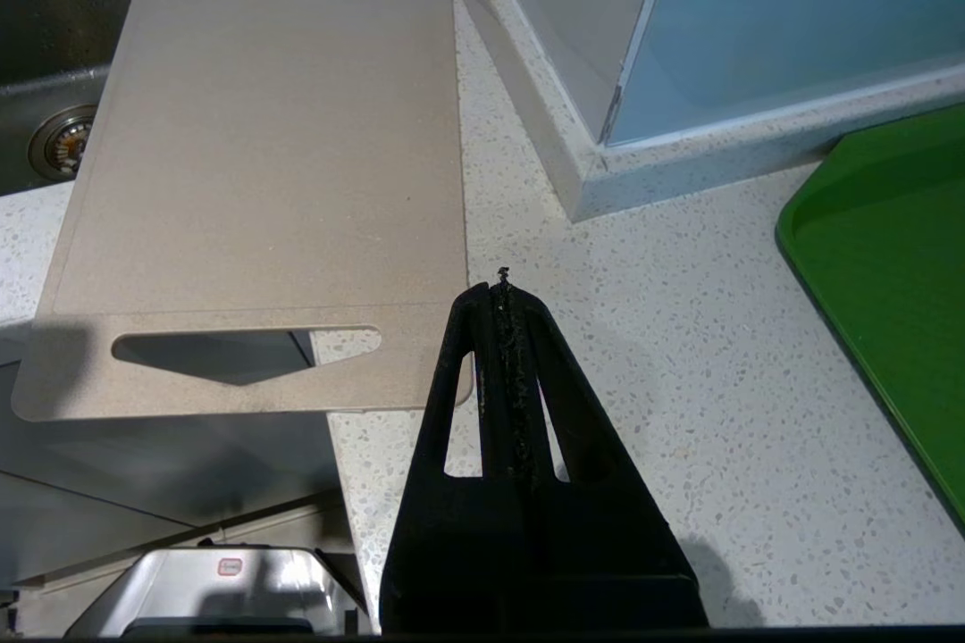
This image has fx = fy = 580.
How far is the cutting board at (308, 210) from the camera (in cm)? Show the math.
True size: about 26.4 cm
Edges: (66, 210), (464, 210)
Apparent size = 464 - 66 = 398 px
Depth = focal length * true size / apparent size = 580 * 26.4 / 398 = 38.5 cm
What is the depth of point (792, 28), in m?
0.291
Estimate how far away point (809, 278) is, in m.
0.344
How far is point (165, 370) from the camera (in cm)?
31.6
